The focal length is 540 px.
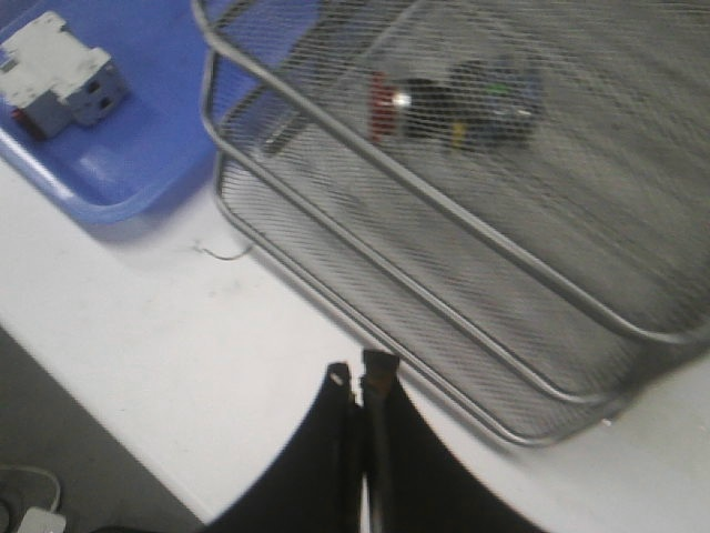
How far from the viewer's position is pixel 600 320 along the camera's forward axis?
174mm

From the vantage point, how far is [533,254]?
180 millimetres

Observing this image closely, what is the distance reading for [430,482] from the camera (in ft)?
0.230

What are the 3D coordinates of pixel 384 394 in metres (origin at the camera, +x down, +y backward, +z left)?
(0.024, -0.095, -0.006)

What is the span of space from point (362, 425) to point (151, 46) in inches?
16.05

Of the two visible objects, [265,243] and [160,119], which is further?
[160,119]

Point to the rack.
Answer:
[444,214]

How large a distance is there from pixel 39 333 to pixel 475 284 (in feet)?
0.886

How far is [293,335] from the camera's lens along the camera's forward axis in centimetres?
33.2

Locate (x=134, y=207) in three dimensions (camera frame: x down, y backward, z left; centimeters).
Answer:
(-2.9, -33.7, 13.3)

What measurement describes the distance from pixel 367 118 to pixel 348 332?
0.137m

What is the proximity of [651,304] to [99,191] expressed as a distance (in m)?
0.337

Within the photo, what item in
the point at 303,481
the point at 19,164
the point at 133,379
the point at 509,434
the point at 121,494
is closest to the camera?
the point at 303,481

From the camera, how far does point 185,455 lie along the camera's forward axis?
0.308 meters

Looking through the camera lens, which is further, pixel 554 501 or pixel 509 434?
pixel 554 501

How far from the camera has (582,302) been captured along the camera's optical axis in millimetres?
175

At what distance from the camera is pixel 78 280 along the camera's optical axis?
35.1 cm

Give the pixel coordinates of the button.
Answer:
(449, 102)

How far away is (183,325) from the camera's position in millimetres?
337
